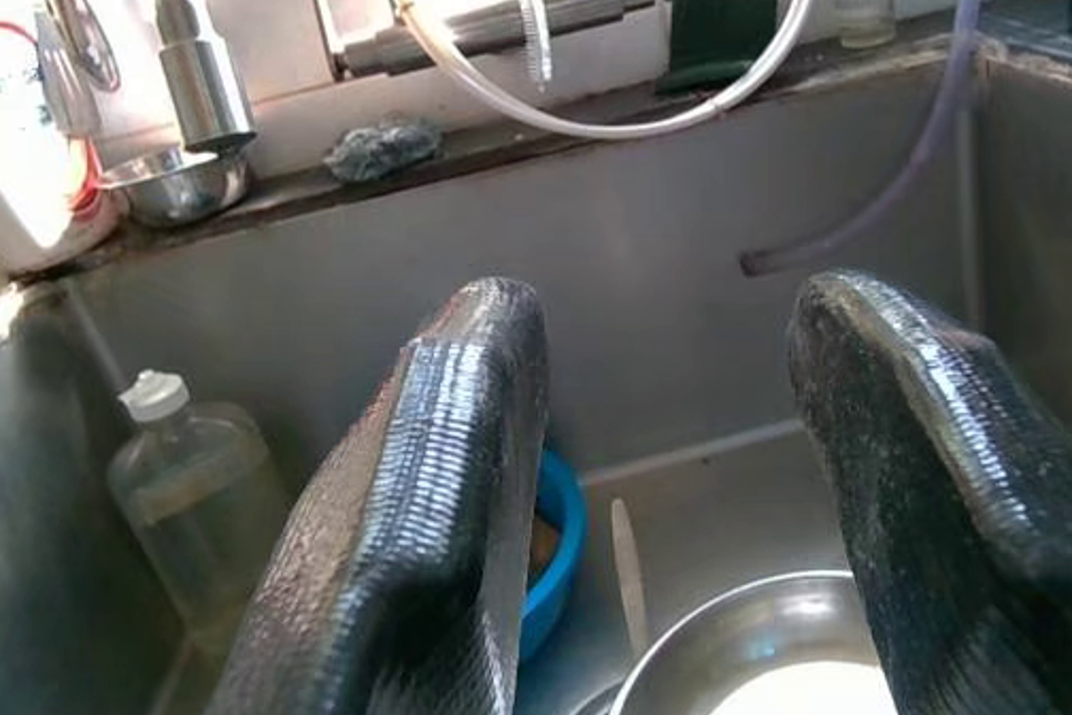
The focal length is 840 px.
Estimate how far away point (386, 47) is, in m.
0.46
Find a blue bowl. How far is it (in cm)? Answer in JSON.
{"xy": [558, 492], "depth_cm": 47.9}
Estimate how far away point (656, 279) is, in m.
0.50
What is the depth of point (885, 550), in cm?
7.6
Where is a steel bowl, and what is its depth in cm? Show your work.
Position in the image: (171, 188)
Opposite edges: (122, 200), (248, 168)
Size in pixels = √((248 − 122)² + (200 − 168)²) = 130 px
True size ≈ 6.9 cm
Depth = focal length × true size ÷ size in pixels = 840 × 6.9 ÷ 130 = 44.6 cm
